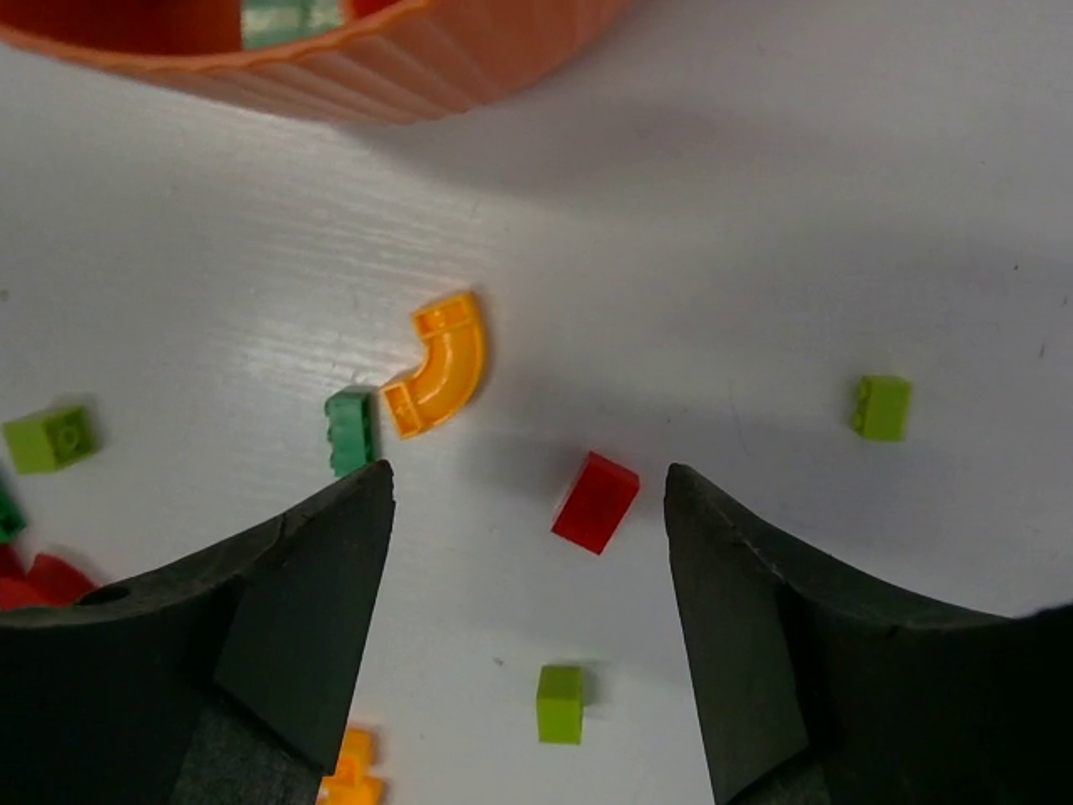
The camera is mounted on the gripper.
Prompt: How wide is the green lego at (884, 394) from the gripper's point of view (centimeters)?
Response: Approximately 1.2 centimeters

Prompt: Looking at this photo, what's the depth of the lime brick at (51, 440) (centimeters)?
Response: Approximately 18.7 centimeters

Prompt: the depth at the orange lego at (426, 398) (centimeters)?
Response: Approximately 18.1 centimeters

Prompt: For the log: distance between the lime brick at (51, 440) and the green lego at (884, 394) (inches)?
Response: Approximately 9.1 inches

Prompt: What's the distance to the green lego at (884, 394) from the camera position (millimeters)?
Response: Approximately 169 millimeters

